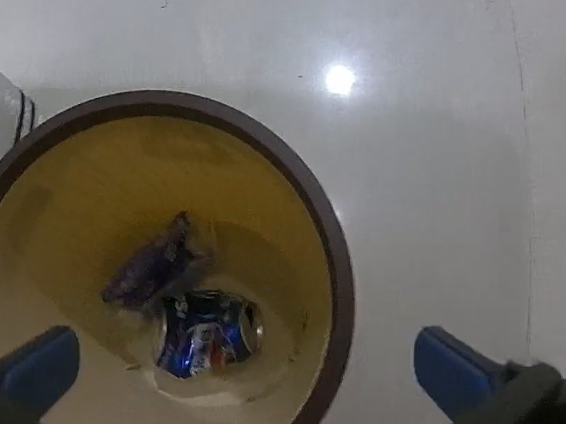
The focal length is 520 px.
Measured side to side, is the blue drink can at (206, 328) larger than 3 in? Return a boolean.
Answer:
true
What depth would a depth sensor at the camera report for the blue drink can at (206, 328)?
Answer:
The blue drink can at (206, 328) appears at a camera distance of 19.1 in.
